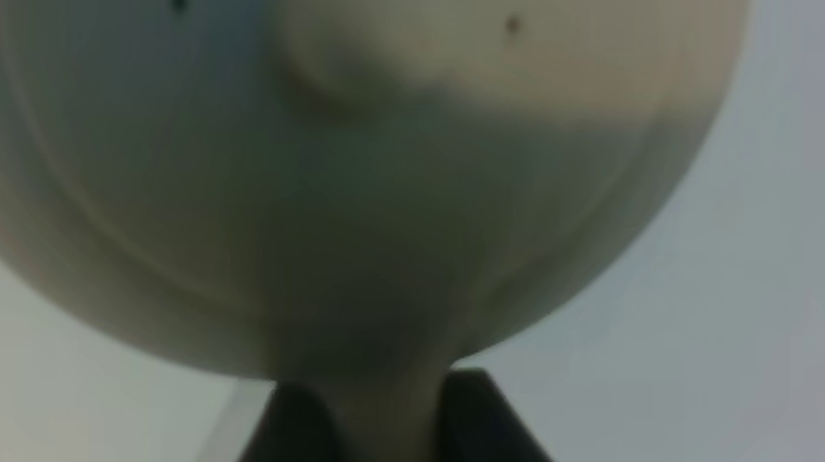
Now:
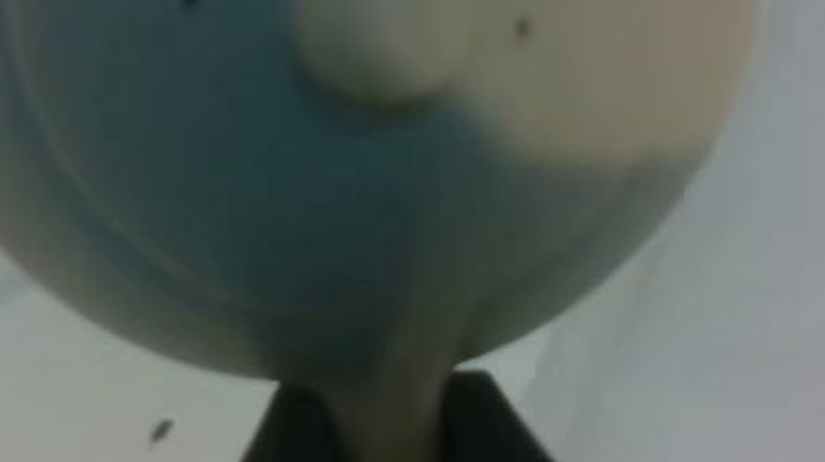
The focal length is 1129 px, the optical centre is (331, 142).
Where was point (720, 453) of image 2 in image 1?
hidden
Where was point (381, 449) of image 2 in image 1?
moved
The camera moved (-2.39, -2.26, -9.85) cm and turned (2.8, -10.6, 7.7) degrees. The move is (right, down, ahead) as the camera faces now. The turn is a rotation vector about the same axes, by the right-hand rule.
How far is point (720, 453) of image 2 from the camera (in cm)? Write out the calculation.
Same point in image 1: hidden, so can't triangulate
Depth by eye ≈ 42.8 cm
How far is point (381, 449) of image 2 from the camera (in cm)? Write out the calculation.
Same point in image 1: it moved, so can't triangulate
Depth by eye ≈ 10.6 cm
